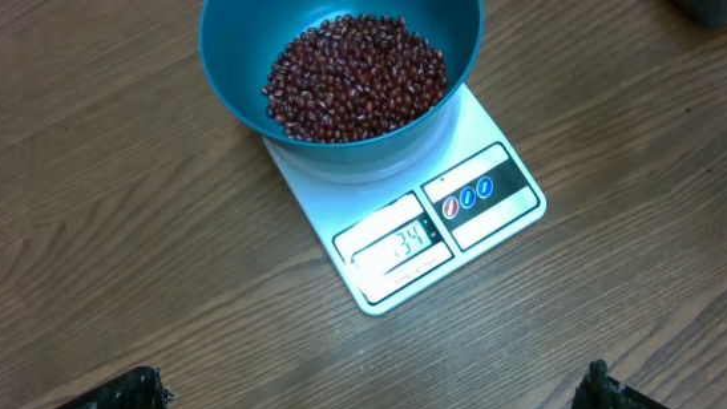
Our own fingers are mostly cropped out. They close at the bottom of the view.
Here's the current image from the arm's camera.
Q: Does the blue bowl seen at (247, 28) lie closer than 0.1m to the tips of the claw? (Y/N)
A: N
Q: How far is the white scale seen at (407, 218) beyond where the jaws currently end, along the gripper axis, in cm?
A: 21.1cm forward.
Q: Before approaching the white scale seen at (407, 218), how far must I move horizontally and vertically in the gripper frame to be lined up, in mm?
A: It's 23mm right and 48mm down in the gripper's frame.
